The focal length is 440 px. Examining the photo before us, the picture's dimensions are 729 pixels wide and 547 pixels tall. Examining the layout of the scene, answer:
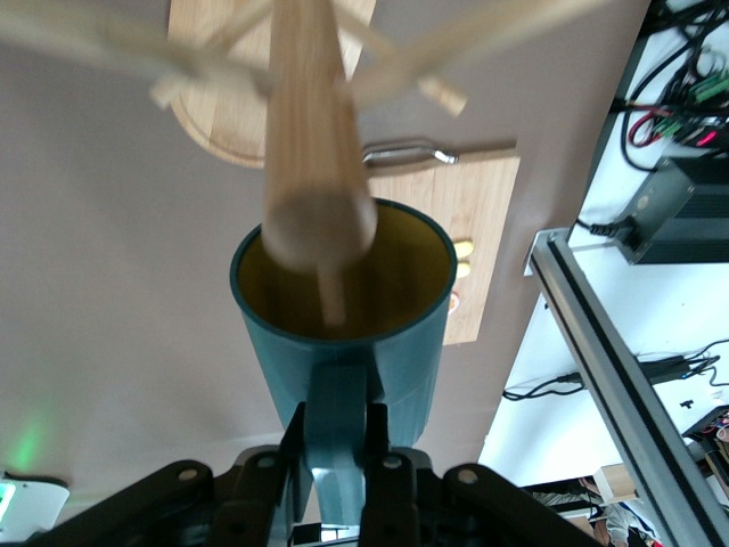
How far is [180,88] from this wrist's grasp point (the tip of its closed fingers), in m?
0.30

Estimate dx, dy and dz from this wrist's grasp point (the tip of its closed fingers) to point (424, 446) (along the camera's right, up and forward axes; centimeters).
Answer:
(14.3, -33.5, 87.9)

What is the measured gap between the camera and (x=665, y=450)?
360mm

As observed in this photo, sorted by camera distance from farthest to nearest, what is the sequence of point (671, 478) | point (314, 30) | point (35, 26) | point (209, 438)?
point (209, 438)
point (671, 478)
point (314, 30)
point (35, 26)

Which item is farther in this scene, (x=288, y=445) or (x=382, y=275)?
(x=382, y=275)

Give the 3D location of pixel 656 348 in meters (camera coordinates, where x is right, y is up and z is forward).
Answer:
(0.544, -0.131, 0.825)

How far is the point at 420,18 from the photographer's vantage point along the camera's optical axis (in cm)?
33.4

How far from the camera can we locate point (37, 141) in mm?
366

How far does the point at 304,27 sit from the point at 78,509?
4.331ft

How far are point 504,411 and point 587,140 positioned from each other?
0.67 m

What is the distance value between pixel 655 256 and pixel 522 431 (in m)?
0.67

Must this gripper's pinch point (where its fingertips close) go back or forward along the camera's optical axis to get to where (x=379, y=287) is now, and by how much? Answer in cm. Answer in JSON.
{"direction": "forward", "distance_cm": 2.5}

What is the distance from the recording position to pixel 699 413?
1.14 meters

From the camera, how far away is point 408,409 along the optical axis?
16.7cm

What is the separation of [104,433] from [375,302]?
0.81 metres

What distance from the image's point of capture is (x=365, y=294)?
189 mm

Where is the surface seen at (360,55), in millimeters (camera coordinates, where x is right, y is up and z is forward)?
(-6, 175, 344)

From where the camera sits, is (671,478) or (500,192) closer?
(671,478)

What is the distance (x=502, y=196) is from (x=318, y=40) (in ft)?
1.16

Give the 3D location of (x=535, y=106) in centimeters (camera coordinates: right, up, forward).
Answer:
(15.4, 15.8, 40.4)

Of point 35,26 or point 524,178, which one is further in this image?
point 524,178

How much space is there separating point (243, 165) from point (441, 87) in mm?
191

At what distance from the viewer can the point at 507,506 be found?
98 mm

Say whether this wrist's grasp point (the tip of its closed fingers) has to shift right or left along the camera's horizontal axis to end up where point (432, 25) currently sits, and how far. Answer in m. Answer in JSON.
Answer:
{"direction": "right", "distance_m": 0.060}

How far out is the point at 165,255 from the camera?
0.48 m

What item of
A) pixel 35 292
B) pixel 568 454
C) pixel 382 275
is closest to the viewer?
pixel 382 275

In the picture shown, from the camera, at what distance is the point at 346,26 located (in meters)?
0.31
